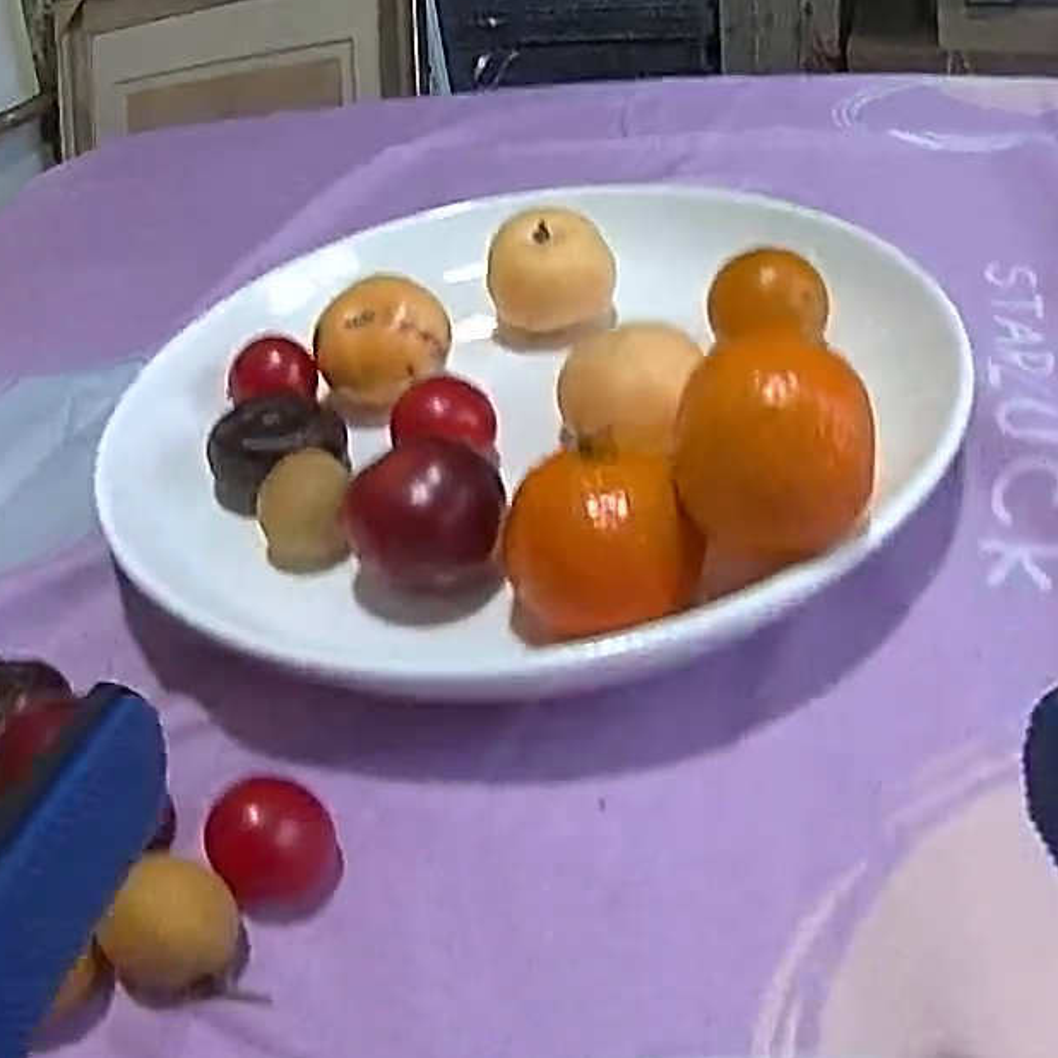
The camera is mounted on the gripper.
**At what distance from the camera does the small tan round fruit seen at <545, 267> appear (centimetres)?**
Around 35.4 cm

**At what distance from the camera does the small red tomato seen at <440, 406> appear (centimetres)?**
Around 29.5 cm

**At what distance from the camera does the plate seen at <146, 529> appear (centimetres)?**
Around 26.7 cm

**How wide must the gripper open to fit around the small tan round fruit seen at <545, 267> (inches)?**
Around 1.7 in

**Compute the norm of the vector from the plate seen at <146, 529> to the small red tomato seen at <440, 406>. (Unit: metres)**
Around 0.090 m

